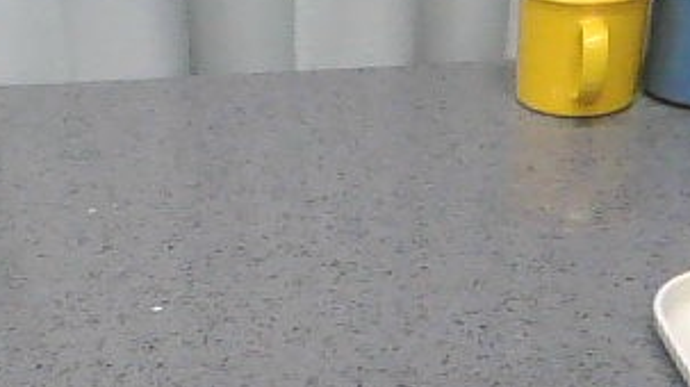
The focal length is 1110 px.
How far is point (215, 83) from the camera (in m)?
0.699
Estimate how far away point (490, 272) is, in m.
0.486
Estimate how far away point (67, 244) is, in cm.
52.3
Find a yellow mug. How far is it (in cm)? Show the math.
Location: (581, 7)
Edge pixels: (520, 37), (645, 37)
Size in the image = 645 − 520 = 125 px
True size ≈ 6.6 cm
Distance = focal length × true size / size in the image = 1110 × 6.6 / 125 = 58.6 cm
